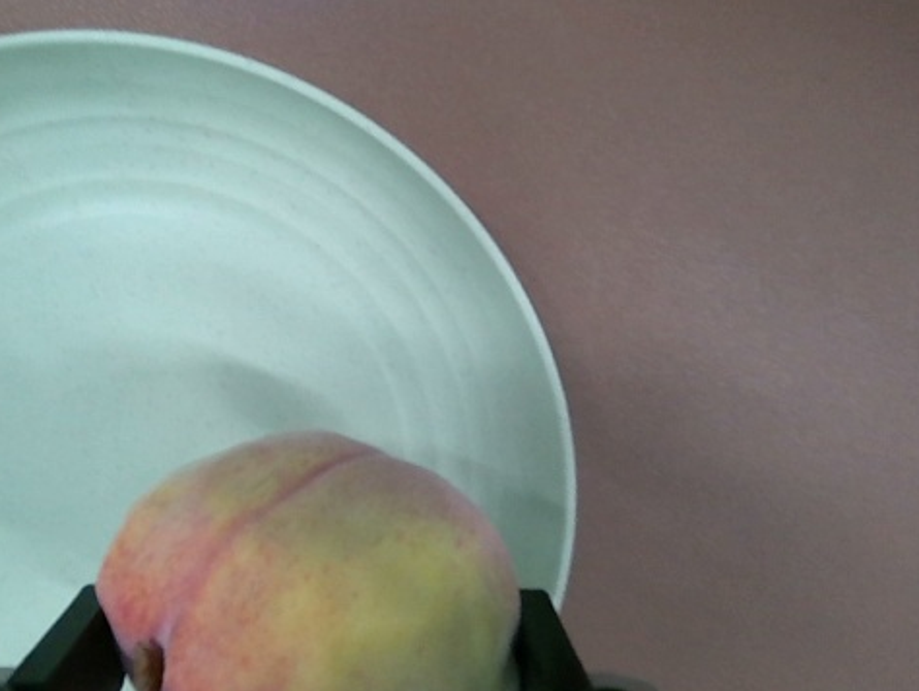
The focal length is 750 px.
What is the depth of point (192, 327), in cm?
19.5
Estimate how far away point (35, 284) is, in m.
0.192
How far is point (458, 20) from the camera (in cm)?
19.0
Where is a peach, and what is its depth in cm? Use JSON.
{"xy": [309, 598], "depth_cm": 12.0}
